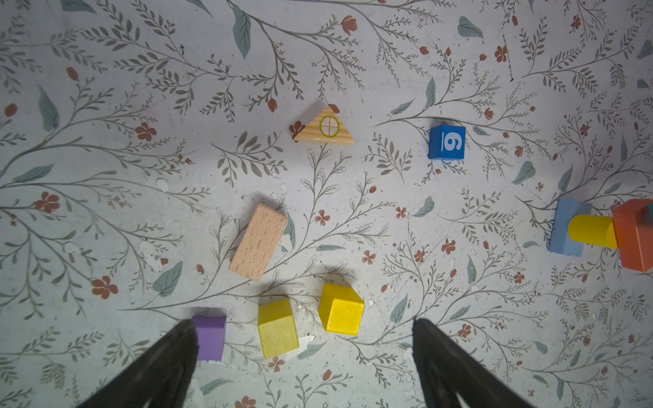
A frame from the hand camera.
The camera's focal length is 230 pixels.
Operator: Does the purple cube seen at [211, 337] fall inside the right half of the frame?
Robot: No.
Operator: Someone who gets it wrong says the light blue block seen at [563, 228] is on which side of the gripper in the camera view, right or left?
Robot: Left.
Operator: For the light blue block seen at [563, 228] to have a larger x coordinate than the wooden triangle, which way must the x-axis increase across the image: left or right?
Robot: Right.
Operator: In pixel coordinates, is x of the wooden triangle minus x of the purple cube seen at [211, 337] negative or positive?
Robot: Positive.
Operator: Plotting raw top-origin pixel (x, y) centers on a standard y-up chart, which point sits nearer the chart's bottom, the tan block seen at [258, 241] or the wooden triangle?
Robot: The wooden triangle.
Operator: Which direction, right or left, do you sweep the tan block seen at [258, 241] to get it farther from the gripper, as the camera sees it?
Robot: Left.
